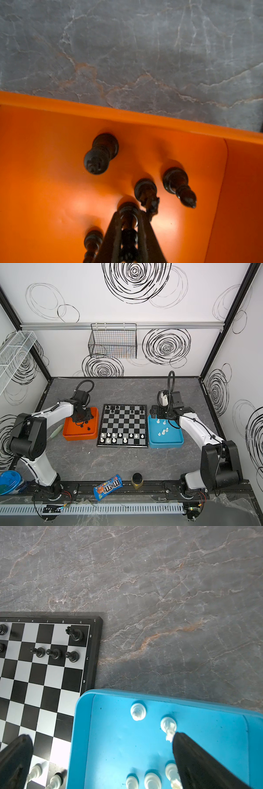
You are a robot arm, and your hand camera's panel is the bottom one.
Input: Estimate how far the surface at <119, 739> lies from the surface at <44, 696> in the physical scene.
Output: The distance is about 0.126 metres.
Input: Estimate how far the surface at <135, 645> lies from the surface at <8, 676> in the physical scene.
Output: The distance is about 0.223 metres.
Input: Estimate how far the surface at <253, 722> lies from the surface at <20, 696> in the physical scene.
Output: The distance is about 0.304 metres.
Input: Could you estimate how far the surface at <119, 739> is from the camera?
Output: It's roughly 0.199 metres from the lens.
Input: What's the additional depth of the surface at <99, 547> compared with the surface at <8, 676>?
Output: 0.033 metres.
